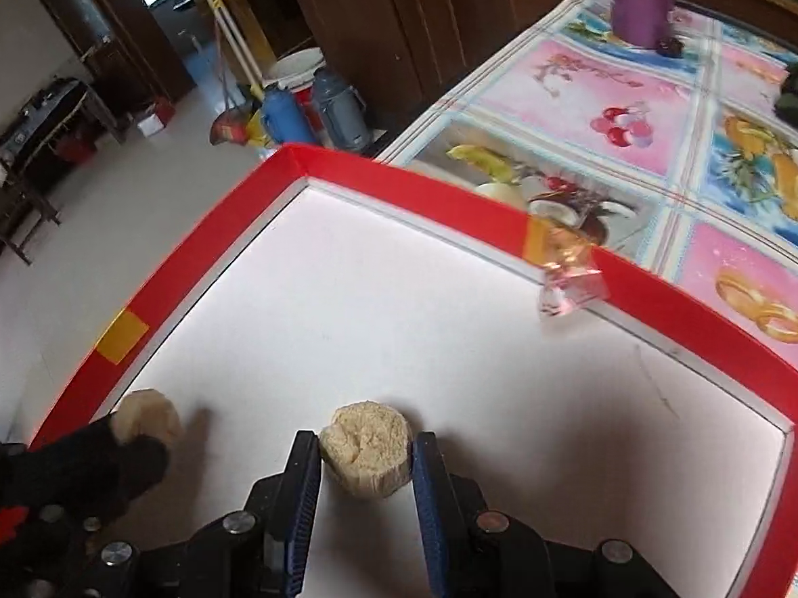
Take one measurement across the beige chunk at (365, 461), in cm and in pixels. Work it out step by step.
Physical size: about 2.9 cm
Opposite edges: (364, 402), (366, 498)
Size in pixels = sqrt((366 - 364)^2 + (498 - 402)^2) = 96 px
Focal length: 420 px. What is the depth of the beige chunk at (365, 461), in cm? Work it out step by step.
Distance = focal length * physical size / size in pixels = 420 * 2.9 / 96 = 12.7 cm
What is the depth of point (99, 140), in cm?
281.3
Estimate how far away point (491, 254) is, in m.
0.156
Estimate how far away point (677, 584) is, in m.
0.084
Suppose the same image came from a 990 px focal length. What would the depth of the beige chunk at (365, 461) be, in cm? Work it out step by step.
Distance = focal length * physical size / size in pixels = 990 * 2.9 / 96 = 29.9 cm
